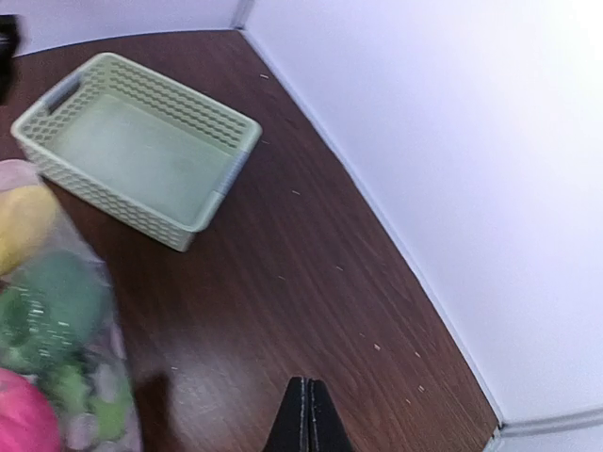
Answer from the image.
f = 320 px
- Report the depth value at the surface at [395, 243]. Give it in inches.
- Looks like 23.3 in.
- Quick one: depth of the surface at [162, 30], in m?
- The surface at [162, 30] sits about 0.607 m away.
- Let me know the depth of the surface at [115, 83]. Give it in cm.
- Its depth is about 42.9 cm.
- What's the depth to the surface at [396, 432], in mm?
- It's about 397 mm away.
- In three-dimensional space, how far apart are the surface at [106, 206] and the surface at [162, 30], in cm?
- The distance is about 51.3 cm.
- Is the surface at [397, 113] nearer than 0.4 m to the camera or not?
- nope
